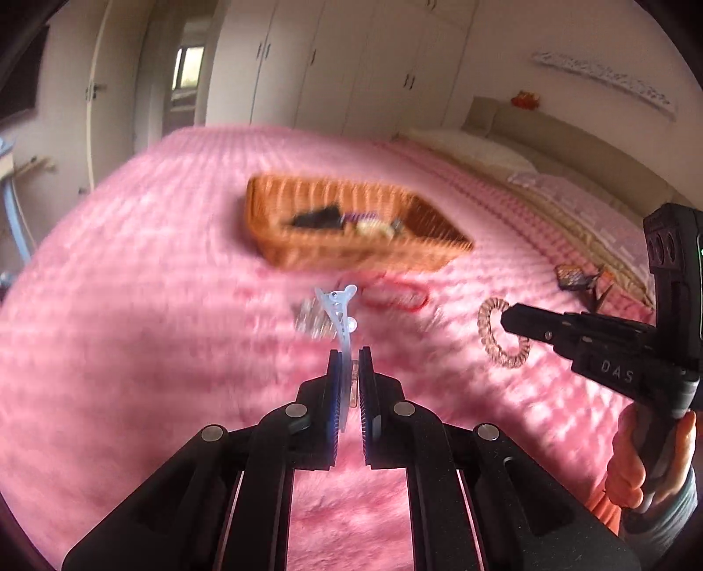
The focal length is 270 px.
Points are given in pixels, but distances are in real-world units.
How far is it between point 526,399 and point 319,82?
2.275m

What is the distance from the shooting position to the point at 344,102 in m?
1.812

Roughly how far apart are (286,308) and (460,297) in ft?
0.735

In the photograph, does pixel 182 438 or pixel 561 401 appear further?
pixel 561 401

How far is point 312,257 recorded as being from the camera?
0.941ft

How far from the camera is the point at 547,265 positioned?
573 millimetres

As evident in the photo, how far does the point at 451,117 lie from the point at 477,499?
2802mm

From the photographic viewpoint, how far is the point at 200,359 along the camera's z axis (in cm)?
18.3

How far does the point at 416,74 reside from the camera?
1764 mm

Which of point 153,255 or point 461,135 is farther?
point 461,135

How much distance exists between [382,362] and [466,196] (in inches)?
33.18

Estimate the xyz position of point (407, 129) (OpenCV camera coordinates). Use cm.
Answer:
(36.7, -105.2, 152.0)

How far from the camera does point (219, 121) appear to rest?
156.6 cm

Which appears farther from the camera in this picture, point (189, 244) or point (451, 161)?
point (451, 161)

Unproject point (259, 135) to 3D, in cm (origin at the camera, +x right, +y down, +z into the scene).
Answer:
(-37.9, -64.2, 94.1)

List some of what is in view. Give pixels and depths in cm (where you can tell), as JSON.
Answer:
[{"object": "pale blue hair clip", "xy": [339, 312]}, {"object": "wicker basket", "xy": [352, 255], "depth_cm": 29.7}]

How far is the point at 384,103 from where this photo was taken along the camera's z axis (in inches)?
75.27

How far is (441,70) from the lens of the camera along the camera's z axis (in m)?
1.769
